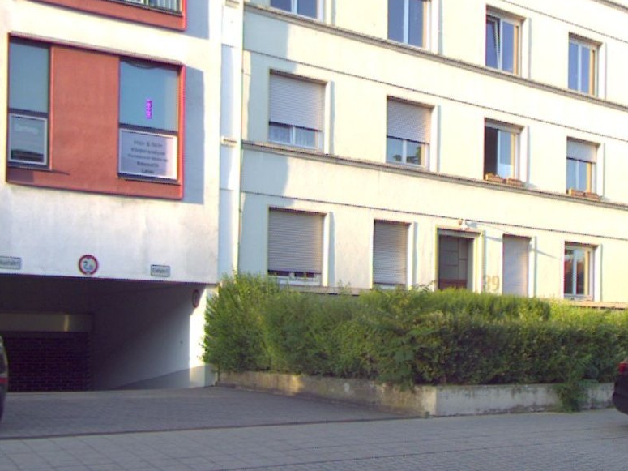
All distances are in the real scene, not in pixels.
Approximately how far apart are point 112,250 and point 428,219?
28.2 feet

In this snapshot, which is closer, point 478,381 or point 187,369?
point 478,381

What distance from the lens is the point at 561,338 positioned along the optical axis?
1360 cm

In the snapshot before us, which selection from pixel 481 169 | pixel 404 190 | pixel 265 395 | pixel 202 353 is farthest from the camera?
pixel 481 169

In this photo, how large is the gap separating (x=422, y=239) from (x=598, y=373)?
7662 mm

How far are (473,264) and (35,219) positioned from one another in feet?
38.4

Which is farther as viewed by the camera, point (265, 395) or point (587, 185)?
point (587, 185)

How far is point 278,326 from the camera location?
14965 mm

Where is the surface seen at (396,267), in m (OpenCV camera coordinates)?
(2.15, 0.80, 20.79)

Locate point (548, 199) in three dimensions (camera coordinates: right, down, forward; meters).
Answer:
(6.96, -0.98, 23.83)

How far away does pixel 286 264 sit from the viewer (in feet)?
62.4

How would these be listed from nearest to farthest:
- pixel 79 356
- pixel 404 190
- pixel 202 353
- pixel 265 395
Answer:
1. pixel 265 395
2. pixel 202 353
3. pixel 404 190
4. pixel 79 356

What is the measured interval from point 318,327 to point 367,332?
132 centimetres

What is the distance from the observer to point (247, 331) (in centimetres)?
1632

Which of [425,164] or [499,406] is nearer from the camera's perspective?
[499,406]

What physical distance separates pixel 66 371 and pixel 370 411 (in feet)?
47.0

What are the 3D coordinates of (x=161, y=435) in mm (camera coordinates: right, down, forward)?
(-1773, 2233, 9105)

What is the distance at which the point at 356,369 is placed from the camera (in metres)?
13.8

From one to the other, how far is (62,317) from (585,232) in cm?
1599

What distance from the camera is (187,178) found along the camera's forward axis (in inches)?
693

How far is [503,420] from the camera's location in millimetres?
11174

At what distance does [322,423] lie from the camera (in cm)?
1051

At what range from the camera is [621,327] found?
14471 mm
